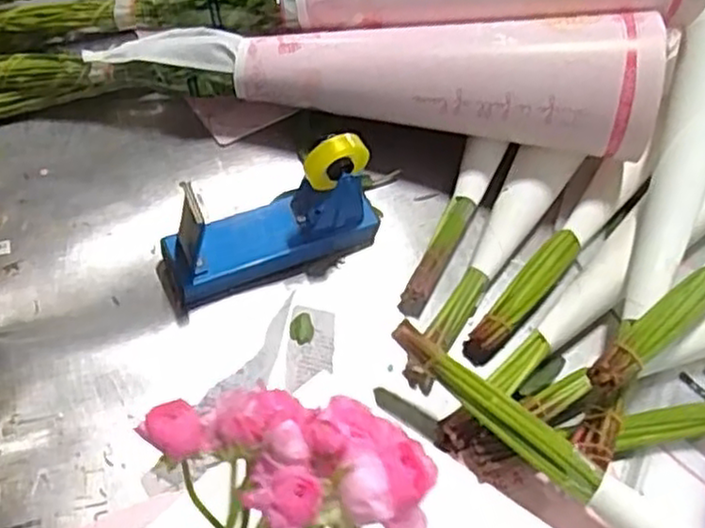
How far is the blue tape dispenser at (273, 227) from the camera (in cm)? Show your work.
Opposite edges: (161, 254), (368, 178)
Actual size: about 20.0 cm
Size in the image = sqrt((368 - 161)^2 + (254 - 178)^2) = 221 px
Focal length: about 720 px
Depth = focal length * actual size / size in the image = 720 * 20.0 / 221 = 65.2 cm
